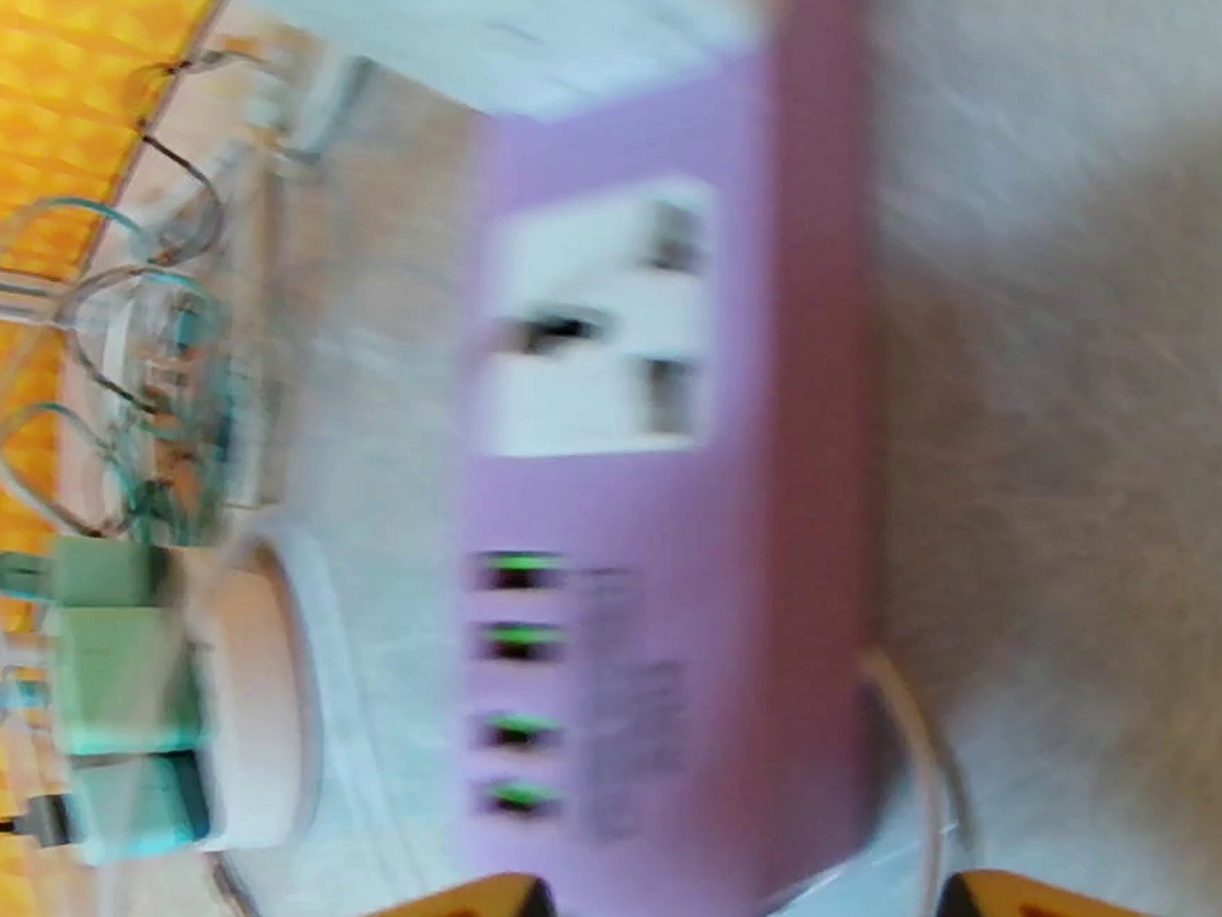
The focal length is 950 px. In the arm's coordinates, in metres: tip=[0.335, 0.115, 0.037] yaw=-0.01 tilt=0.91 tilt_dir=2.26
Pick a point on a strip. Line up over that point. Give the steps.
Strip: at (659, 517)
Going straight down, the gripper lands at: (913, 813)
Error right in the picture ≈ -0.014 m
Error up in the picture ≈ 0.040 m
Picture right, in the arm's axes = (cos(yaw), sin(yaw)) = (cos(-0.01), sin(-0.01)) = (1.000, -0.010)
Picture up, in the arm's axes = (-sin(yaw), cos(yaw)) = (0.010, 1.000)
Move = error right × picture right + error up × picture up = -0.014 × (1.000, -0.010) + 0.040 × (0.010, 1.000) = (-0.014, 0.040) m
Goal = tip + move = (0.335, 0.115) + (-0.014, 0.040) = (0.321, 0.155) m
Distance to move = √((-0.014)² + 0.040²) = 0.042 m
Lined up before moving (within 0.02 m)? 0.042 ≥ 0.02, so no
